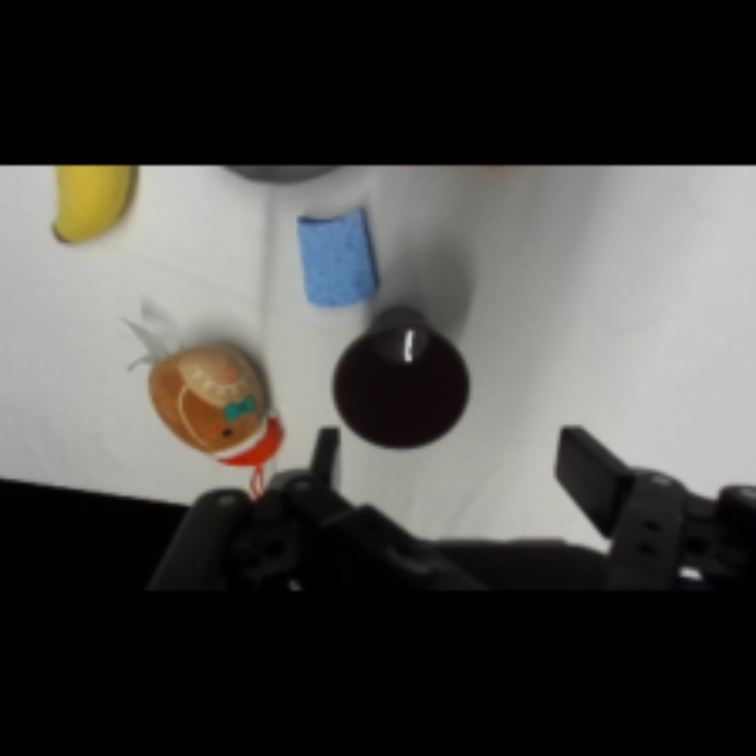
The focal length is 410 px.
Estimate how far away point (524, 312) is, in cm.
38.4
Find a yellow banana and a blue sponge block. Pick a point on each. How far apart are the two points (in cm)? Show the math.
Yellow banana: pixel (92, 197), depth ≈ 33.3 cm
Blue sponge block: pixel (335, 254), depth ≈ 33.7 cm
Gap in the image plane ≈ 20.3 cm
Depth gap = 33.7 - 33.3 = 0.4 cm
Straight-line distance = sqrt(gap in the image plane^2 + depth gap^2) = sqrt(20.3^2 + 0.4^2) = 20.3 cm
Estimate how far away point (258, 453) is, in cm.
42.7
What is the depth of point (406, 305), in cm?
38.9
